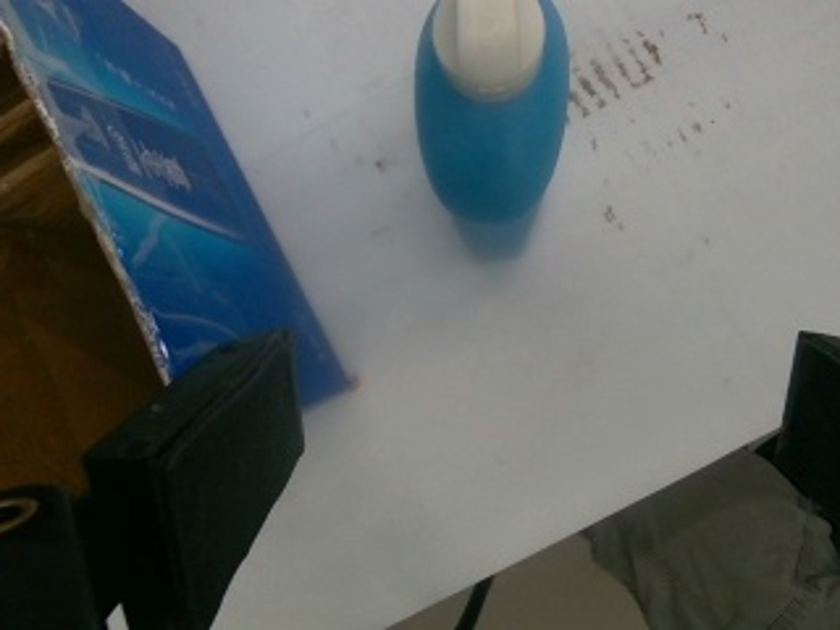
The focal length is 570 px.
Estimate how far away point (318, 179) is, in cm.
35.7
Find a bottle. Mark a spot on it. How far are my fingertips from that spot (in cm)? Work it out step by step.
Where the fingertips would meet: pixel (529, 353), depth ≈ 11.4 cm
Bottle: pixel (492, 124), depth ≈ 17.6 cm
Forward = object depth − fingertip depth = 17.6 − 11.4 = 6.2 cm
Right of the fingertips ≈ -0.6 cm
Down from the fingertips ≈ -6.6 cm
Straight-line distance = √(forward² + right² + down²) = √(6.2² + (-0.6)² + (-6.6)²) = 9.1 cm
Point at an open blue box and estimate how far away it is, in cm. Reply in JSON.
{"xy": [158, 195], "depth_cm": 23.6}
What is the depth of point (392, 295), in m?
0.354
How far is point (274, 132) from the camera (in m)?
0.358
